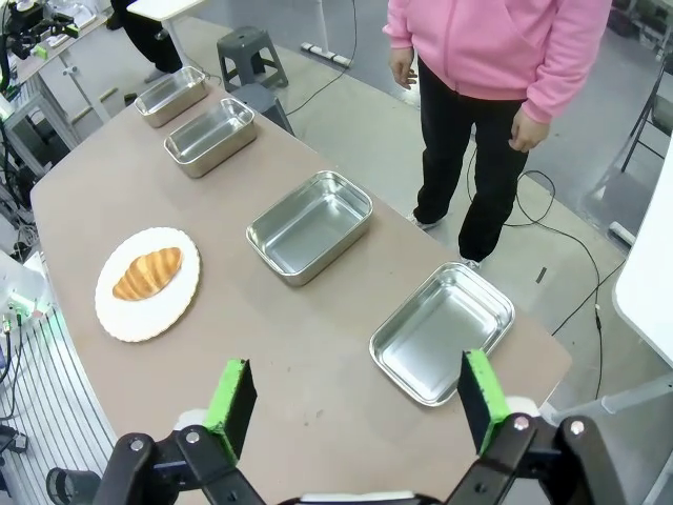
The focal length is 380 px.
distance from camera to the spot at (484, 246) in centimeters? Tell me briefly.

I'd estimate 141.0 centimeters.

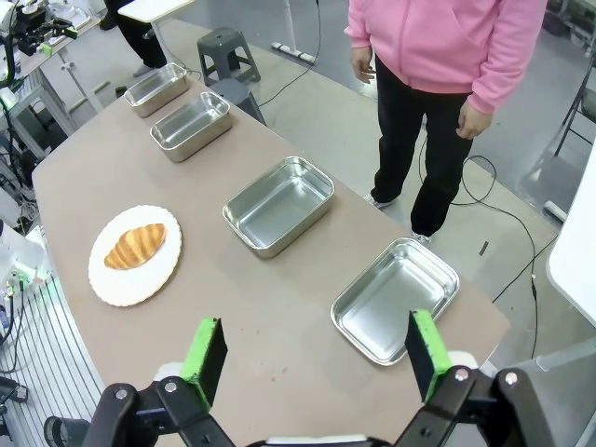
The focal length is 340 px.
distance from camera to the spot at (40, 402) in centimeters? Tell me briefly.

I'd estimate 60.8 centimeters.

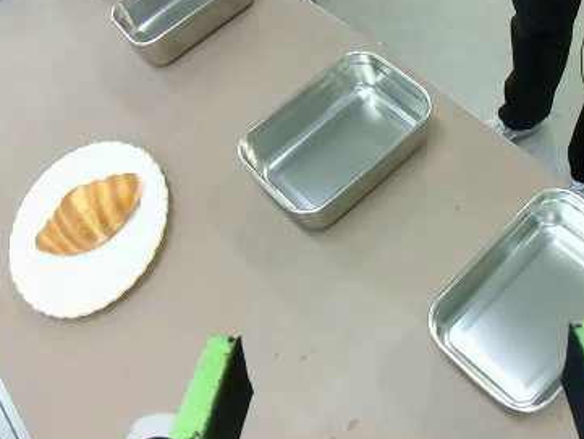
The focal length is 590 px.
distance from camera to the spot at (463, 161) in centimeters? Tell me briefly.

I'd estimate 58.1 centimeters.

